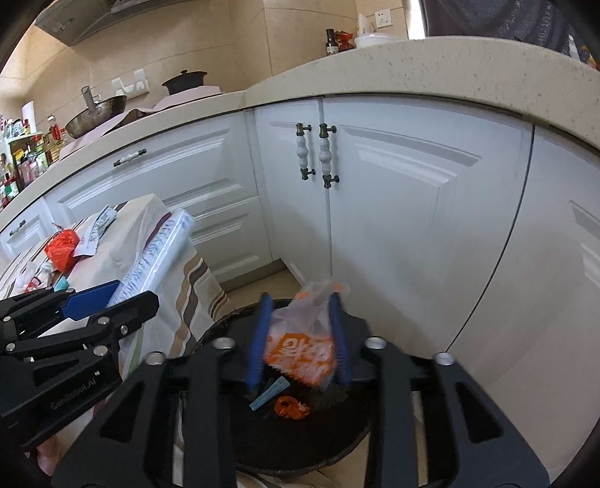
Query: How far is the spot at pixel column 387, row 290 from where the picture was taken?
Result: about 39 centimeters
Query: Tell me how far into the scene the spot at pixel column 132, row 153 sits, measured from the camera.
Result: about 53 centimeters
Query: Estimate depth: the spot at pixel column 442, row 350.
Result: about 29 centimeters
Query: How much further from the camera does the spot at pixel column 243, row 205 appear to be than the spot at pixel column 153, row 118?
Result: about 31 centimeters
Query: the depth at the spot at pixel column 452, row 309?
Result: about 26 centimeters
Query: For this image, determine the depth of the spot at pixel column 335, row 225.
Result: about 48 centimeters
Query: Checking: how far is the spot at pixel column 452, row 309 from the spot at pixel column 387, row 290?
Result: about 14 centimeters
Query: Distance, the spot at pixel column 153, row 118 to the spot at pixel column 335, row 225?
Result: about 60 centimeters
